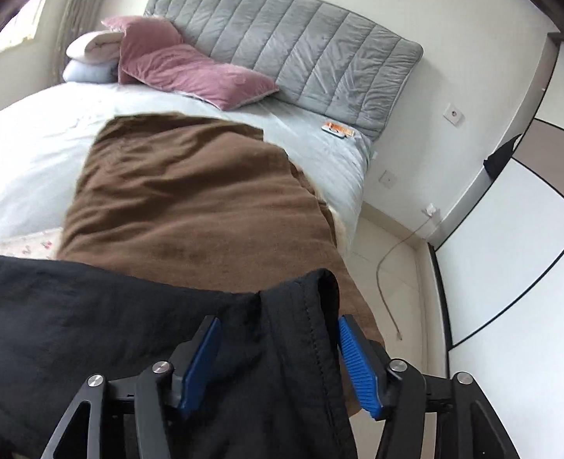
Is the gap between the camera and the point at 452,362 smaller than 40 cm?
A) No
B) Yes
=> A
